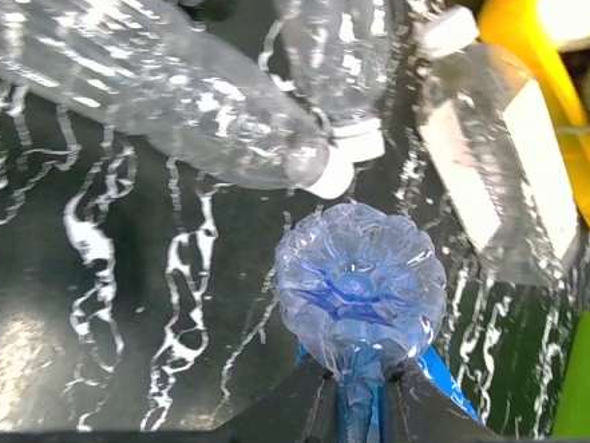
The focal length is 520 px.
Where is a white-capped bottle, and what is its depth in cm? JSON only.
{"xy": [102, 48], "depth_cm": 20.2}
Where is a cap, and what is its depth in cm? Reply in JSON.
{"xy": [452, 31], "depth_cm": 36.0}
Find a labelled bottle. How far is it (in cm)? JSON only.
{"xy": [482, 115], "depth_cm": 37.4}
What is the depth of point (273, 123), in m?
0.257
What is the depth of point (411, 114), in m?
0.415
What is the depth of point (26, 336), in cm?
24.0
